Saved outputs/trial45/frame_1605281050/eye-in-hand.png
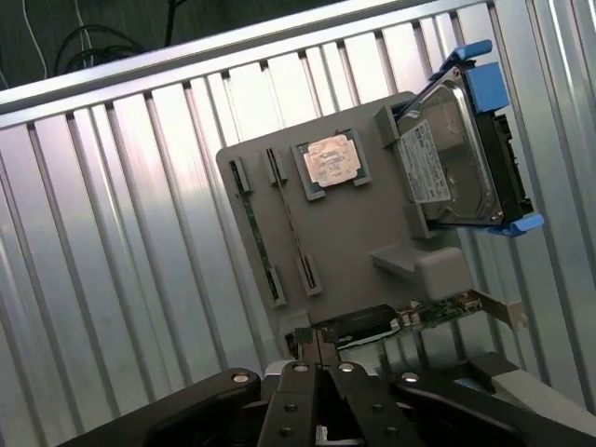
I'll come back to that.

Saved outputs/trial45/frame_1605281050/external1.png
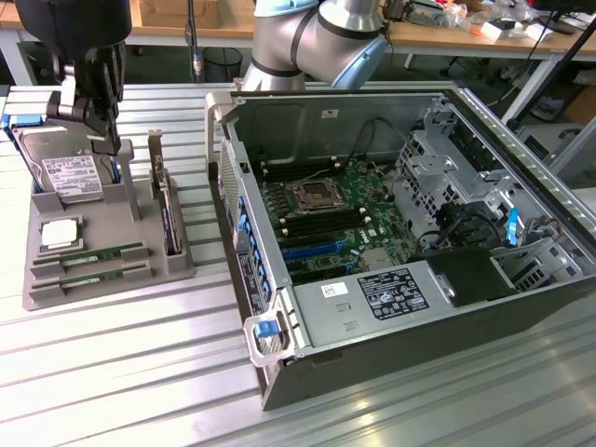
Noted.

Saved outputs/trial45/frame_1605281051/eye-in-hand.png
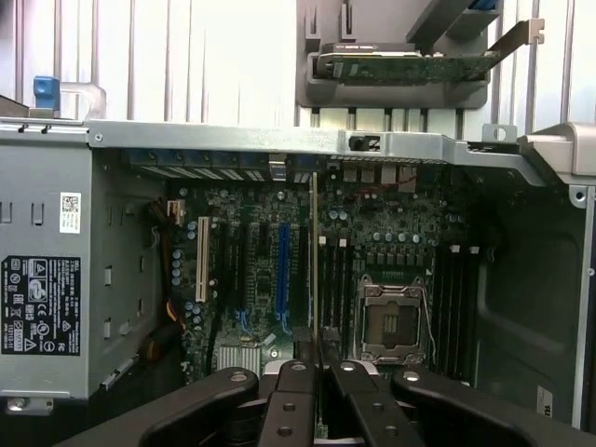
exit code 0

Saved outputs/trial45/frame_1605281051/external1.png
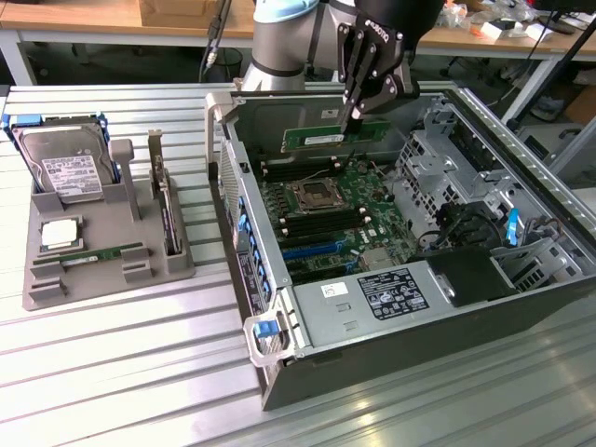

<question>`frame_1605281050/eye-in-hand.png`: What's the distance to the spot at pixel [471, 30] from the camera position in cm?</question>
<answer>37.3 cm</answer>
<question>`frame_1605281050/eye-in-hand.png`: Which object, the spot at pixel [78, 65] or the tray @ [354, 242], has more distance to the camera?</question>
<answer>The spot at pixel [78, 65]</answer>
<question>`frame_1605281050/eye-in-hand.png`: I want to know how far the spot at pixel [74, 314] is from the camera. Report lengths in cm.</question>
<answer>36.6 cm</answer>
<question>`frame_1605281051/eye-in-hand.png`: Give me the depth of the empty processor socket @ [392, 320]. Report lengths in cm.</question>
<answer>38.5 cm</answer>
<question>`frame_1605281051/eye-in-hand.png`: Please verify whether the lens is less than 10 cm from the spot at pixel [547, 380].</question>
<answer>No</answer>
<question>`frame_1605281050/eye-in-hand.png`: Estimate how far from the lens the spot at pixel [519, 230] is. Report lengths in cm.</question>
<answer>21.0 cm</answer>
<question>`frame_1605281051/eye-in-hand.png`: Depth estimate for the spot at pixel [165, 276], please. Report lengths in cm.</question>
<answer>37.0 cm</answer>
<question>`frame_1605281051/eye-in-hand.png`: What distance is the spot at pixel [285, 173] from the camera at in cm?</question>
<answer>29.9 cm</answer>
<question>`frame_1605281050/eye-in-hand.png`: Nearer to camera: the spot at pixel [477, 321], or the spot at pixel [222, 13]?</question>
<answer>The spot at pixel [477, 321]</answer>
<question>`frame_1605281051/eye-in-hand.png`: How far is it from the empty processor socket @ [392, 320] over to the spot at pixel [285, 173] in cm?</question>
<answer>19.9 cm</answer>
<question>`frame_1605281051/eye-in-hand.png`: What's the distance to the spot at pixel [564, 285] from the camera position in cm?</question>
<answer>26.3 cm</answer>
